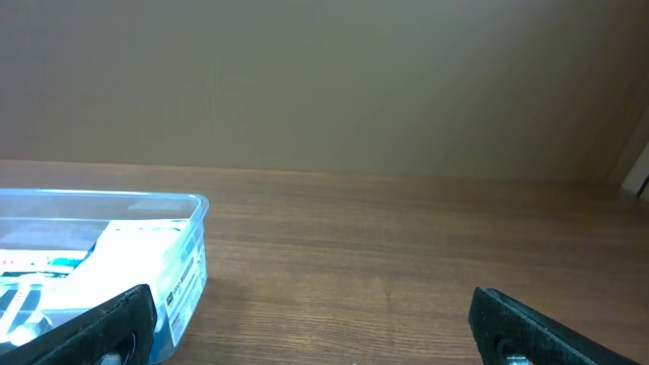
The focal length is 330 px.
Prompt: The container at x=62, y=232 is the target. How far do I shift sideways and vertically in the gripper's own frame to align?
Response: You'd move 10.5 inches left and 4.5 inches down.

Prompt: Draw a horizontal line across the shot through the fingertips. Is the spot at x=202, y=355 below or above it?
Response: The spot at x=202, y=355 appears below the fingertips in the shot.

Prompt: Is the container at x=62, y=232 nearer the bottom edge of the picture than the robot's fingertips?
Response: No.

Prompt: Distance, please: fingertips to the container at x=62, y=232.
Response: About 14.0 inches straight-line.

